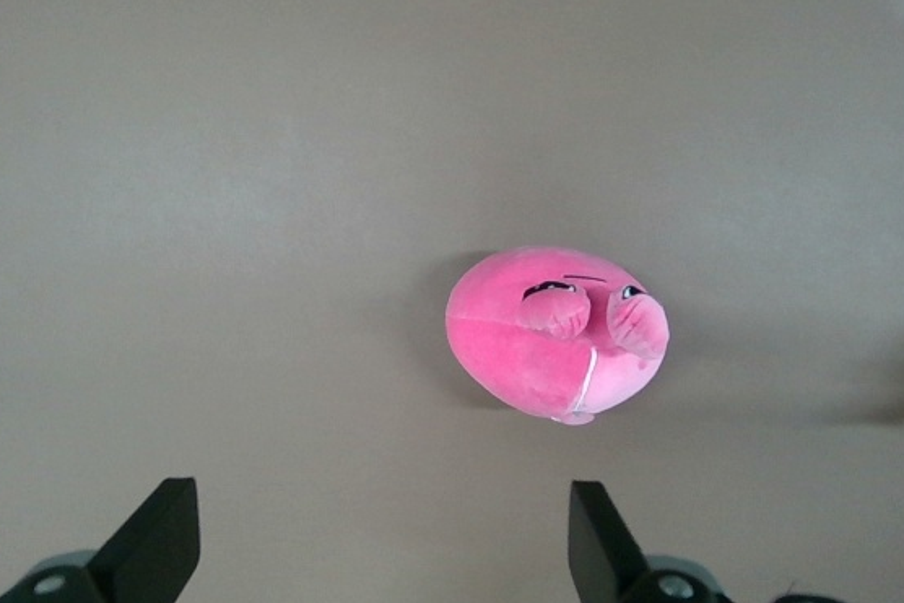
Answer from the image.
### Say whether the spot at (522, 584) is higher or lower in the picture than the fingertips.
Lower

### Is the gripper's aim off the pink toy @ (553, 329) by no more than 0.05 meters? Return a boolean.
False

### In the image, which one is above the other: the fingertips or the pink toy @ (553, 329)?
The pink toy @ (553, 329)

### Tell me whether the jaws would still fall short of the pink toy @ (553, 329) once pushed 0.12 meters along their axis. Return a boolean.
True

